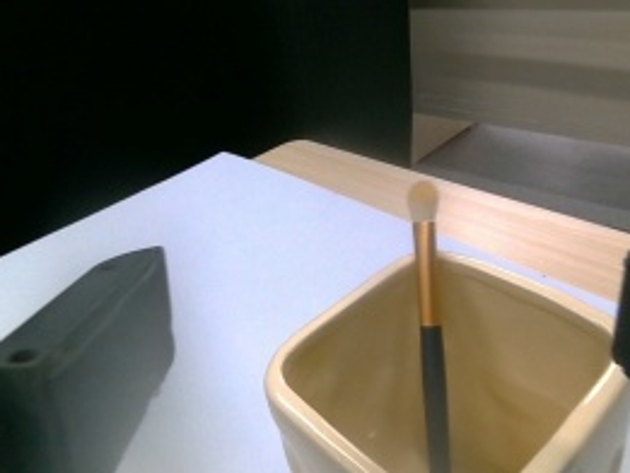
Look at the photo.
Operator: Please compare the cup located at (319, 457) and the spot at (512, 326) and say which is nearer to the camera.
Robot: Looks like the cup located at (319, 457).
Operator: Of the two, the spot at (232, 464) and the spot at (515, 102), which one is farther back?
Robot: Looks like the spot at (515, 102).
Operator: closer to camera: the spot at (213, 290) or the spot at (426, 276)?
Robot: Closer: the spot at (426, 276)
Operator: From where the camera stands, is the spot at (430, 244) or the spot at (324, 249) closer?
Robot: Should be the spot at (430, 244).
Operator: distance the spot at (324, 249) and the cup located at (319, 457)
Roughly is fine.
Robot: Close to 0.27 m.
